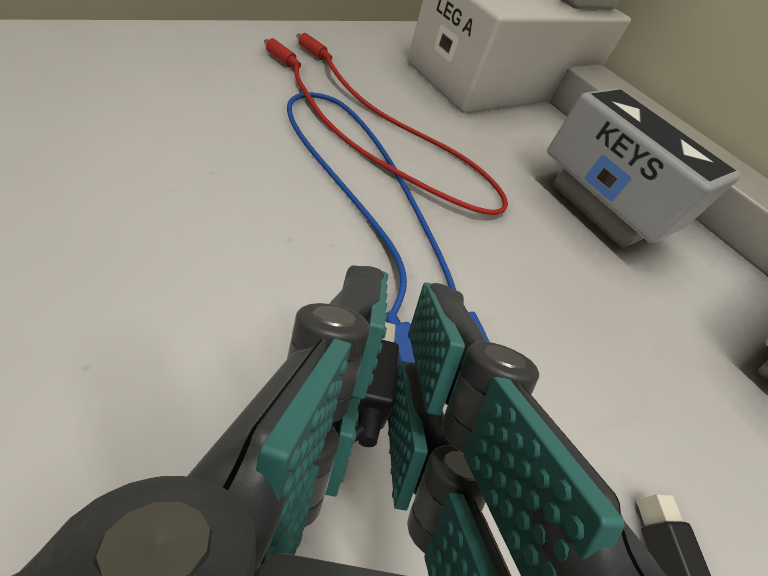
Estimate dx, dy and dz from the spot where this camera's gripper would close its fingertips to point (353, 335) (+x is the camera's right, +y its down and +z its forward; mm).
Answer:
(-7, -15, -45)

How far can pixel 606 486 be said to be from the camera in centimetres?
5.8

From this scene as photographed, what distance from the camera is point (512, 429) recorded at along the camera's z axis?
0.073 meters

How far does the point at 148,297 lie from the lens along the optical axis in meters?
0.206

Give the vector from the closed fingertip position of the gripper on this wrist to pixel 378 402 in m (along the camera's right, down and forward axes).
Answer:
(-0.003, 0.013, 0.007)

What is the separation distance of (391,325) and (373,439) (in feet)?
0.156

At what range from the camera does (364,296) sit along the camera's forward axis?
10.4 centimetres

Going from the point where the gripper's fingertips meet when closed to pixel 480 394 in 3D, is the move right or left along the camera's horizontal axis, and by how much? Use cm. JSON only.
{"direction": "right", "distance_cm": 1.9}

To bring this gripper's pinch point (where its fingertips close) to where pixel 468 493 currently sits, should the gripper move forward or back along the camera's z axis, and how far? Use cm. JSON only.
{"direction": "back", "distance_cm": 3.5}

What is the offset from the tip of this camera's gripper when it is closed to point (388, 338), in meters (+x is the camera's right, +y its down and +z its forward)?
(0.001, -0.005, 0.031)

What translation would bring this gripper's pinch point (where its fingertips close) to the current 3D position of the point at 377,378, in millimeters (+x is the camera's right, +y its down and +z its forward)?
(-3, 6, 13)

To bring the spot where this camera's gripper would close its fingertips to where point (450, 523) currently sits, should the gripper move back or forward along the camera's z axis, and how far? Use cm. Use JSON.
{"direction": "back", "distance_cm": 4.0}

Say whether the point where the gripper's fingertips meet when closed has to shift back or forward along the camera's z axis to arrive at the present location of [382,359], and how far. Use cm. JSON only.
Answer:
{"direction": "forward", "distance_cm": 2.0}

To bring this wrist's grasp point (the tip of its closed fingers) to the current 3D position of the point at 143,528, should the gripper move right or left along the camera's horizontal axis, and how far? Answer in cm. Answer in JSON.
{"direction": "left", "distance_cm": 2.1}

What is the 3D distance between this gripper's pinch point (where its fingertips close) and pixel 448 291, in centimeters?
3.0

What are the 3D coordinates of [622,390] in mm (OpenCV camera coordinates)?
(138, 59, 238)

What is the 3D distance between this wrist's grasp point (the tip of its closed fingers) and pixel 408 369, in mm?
14

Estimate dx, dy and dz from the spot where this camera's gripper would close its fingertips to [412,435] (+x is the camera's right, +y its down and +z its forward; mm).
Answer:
(6, 14, -20)
